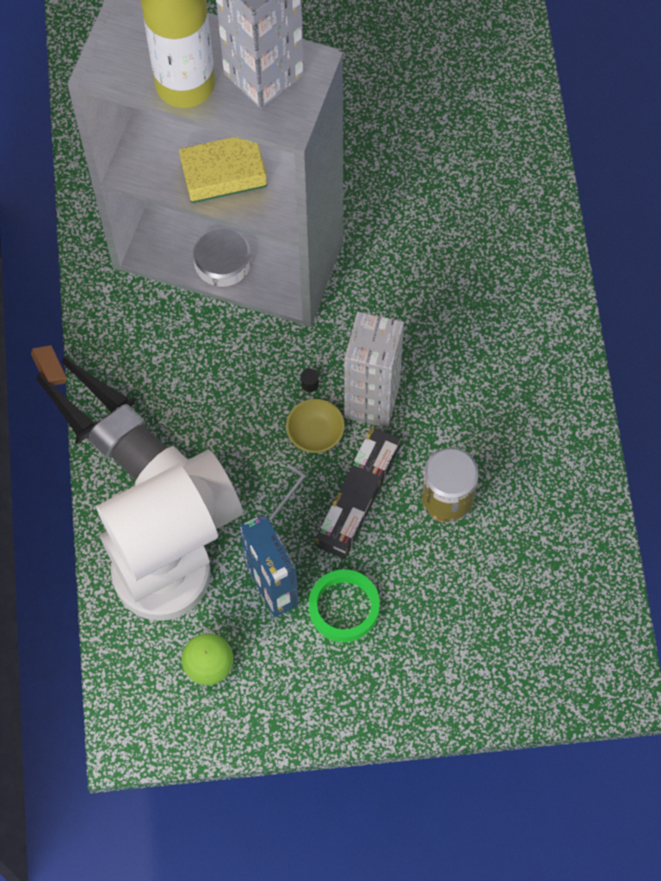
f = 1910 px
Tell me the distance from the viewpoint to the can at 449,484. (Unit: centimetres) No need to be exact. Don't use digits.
Two hundred sixty-two centimetres
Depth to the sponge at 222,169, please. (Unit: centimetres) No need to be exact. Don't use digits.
Two hundred sixty centimetres
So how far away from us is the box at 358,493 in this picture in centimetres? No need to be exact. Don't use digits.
Two hundred sixty-nine centimetres
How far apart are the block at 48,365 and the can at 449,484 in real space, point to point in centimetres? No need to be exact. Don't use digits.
Sixty centimetres
